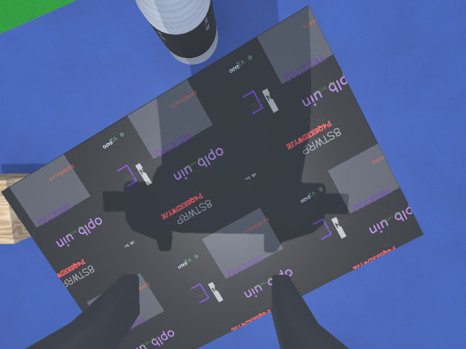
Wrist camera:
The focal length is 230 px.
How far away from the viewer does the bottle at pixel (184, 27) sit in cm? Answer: Approximately 14.4 centimetres.
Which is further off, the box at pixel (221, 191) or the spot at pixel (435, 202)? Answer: The spot at pixel (435, 202).
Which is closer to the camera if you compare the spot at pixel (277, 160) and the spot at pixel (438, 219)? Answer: The spot at pixel (277, 160).
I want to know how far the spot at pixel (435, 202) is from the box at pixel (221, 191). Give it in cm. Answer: Approximately 21.5 centimetres.
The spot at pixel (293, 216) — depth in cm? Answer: Approximately 12.1 centimetres.
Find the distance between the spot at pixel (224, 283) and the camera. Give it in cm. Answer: Approximately 12.6 centimetres.
